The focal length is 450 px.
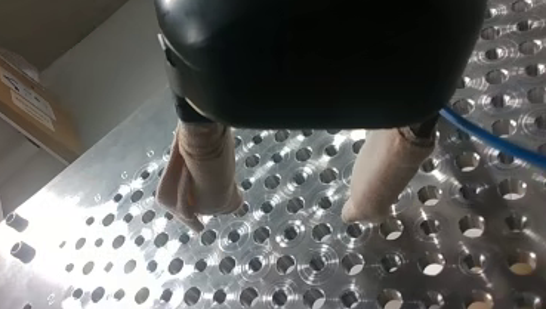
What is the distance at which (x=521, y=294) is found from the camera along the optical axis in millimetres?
141

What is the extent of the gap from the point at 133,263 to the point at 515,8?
0.720 feet

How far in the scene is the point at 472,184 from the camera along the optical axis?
0.170 metres

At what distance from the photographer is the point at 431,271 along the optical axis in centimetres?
15.7

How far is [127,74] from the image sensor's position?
5.942 ft

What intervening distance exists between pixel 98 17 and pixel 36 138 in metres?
1.109

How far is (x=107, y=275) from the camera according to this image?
223mm

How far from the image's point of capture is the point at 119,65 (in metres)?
1.894

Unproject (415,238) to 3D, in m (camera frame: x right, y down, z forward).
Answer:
(0.053, 0.031, 0.167)

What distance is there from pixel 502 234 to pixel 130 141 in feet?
0.711

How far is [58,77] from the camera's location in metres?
2.082

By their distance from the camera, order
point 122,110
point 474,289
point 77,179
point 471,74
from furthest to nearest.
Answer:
1. point 122,110
2. point 77,179
3. point 471,74
4. point 474,289

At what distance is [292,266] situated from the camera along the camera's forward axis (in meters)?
0.183

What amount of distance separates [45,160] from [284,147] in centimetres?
136.0

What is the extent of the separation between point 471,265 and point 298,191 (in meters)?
0.078

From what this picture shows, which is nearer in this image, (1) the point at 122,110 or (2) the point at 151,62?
(1) the point at 122,110

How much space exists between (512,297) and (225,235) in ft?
0.386

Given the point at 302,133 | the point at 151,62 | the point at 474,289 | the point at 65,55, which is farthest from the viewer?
the point at 65,55

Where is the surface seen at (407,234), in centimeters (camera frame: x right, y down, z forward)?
(5.1, 3.0, 16.9)

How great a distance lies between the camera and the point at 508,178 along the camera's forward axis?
0.165 meters

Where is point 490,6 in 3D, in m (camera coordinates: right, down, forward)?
(0.105, -0.071, 0.222)

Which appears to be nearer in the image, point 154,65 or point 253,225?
point 253,225

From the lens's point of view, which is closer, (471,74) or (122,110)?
(471,74)
